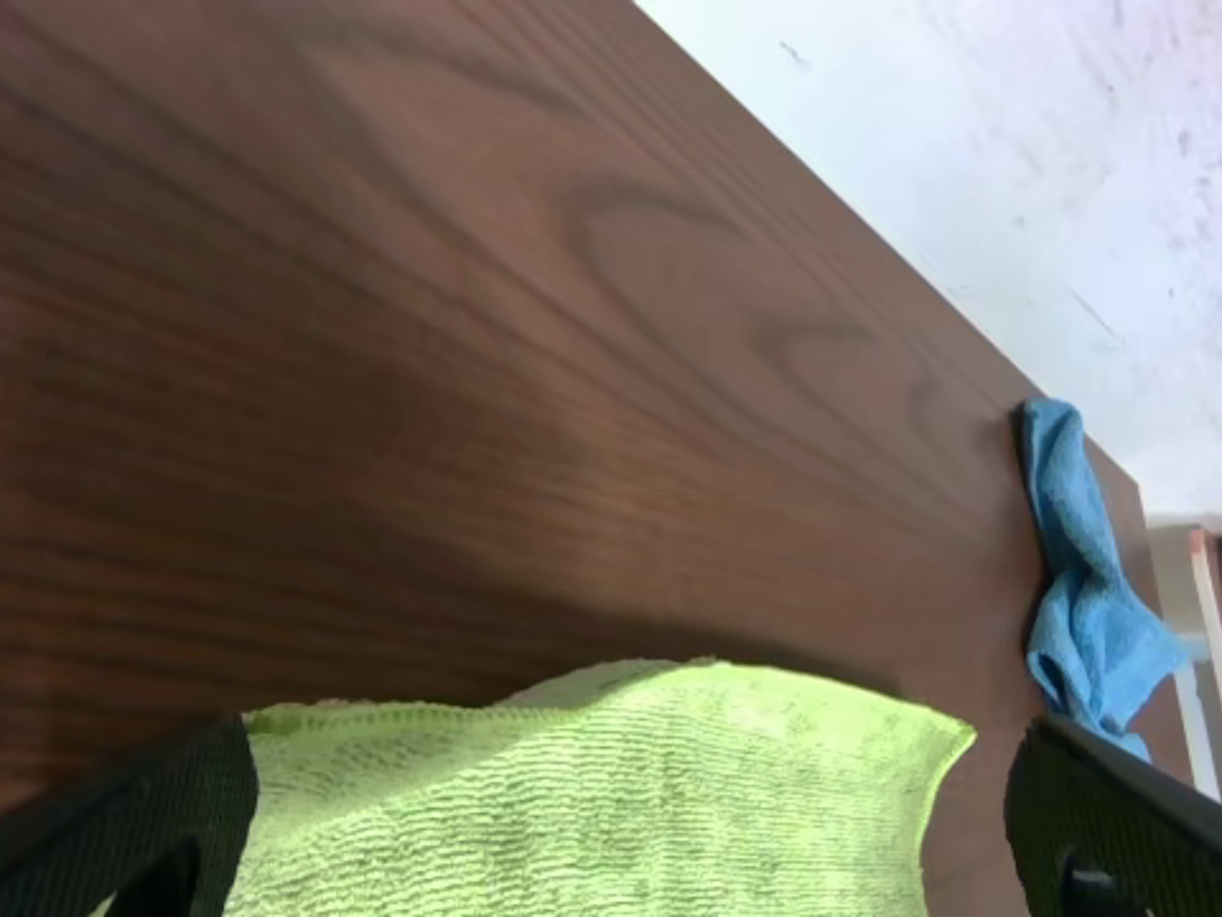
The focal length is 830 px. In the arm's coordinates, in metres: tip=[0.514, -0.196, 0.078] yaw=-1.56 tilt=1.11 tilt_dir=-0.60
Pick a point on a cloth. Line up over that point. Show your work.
Cloth: pixel (709, 788)
Spot straight below the gripper: (268, 755)
Gap right in the picture ≈ 0.130 m
Gap up in the picture ≈ -0.005 m
Picture right, in the arm's axes = (cos(yaw), sin(yaw)) = (cos(-1.56), sin(-1.56)) = (0.011, -1.000)
Picture up, in the arm's axes = (-sin(yaw), cos(yaw)) = (1.000, 0.011)
Move = gap right × picture right + gap up × picture up = 0.130 × (0.011, -1.000) + (-0.005) × (1.000, 0.011) = (-0.004, -0.130) m
Goal = tip + move = (0.514, -0.196) + (-0.004, -0.130) = (0.510, -0.326) m
Distance to move = √((-0.004)² + (-0.130)²) = 0.130 m
Lined up before the move (within 0.02 m)? 0.130 ≥ 0.02, so no
